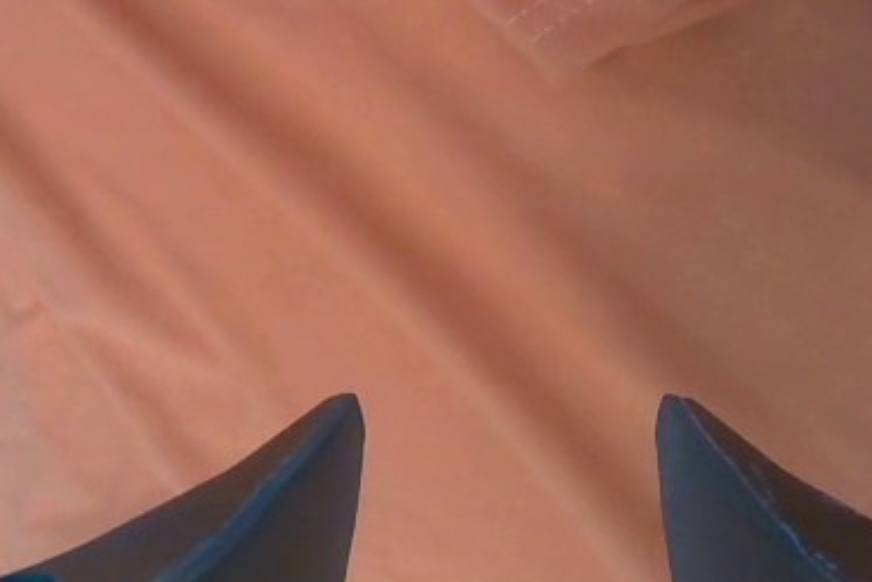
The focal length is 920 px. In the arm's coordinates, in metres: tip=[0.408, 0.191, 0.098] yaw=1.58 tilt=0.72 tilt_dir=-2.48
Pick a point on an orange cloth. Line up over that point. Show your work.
Orange cloth: pixel (519, 93)
Going straight down, the gripper lands at: (673, 295)
Offset right in the image ≈ -0.041 m
Offset up in the image ≈ 0.045 m
Image right, in the arm's axes = (cos(yaw), sin(yaw)) = (cos(1.58), sin(1.58)) = (-0.009, 1.000)
Image up, in the arm's axes = (-sin(yaw), cos(yaw)) = (-1.000, -0.009)
Move = offset right · image right + offset up · image up = -0.041 · (-0.009, 1.000) + 0.045 · (-1.000, -0.009) = (-0.045, -0.041) m
Target = tip + move = (0.408, 0.191) + (-0.045, -0.041) = (0.363, 0.150) m
Distance to move = √((-0.045)² + (-0.041)²) = 0.061 m
Lined up before moving (within 0.02 m)? 0.061 ≥ 0.02, so no
